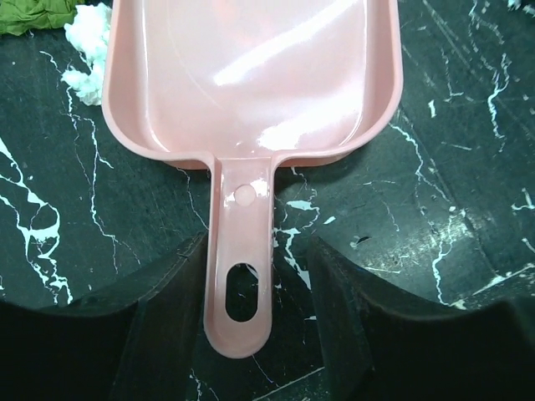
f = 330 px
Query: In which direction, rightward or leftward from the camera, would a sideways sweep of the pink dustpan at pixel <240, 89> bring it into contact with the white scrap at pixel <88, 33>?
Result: Leftward
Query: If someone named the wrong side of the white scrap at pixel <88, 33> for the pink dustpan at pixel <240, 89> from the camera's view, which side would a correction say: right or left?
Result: Right
